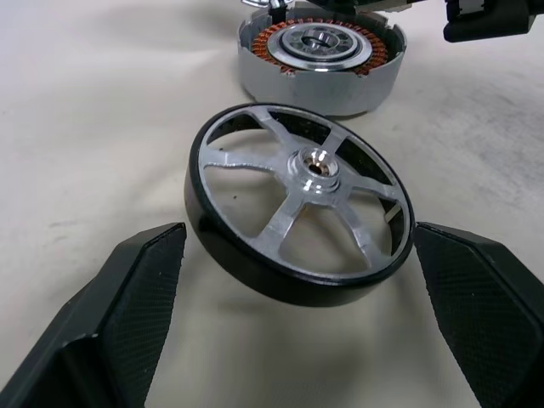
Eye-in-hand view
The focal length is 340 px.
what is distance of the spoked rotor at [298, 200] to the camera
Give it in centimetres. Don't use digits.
Ten centimetres.
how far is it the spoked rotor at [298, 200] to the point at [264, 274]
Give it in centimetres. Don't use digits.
Three centimetres.
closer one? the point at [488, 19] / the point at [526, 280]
The point at [526, 280].
